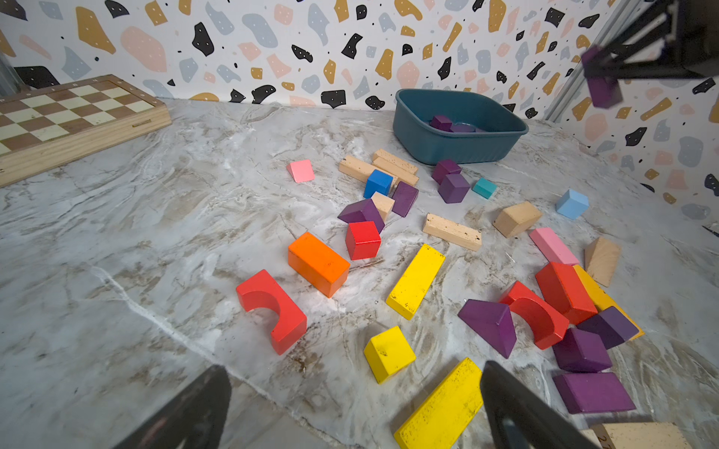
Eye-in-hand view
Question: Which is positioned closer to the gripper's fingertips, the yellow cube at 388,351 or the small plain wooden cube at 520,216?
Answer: the yellow cube

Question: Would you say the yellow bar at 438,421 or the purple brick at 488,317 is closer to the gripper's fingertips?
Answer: the yellow bar

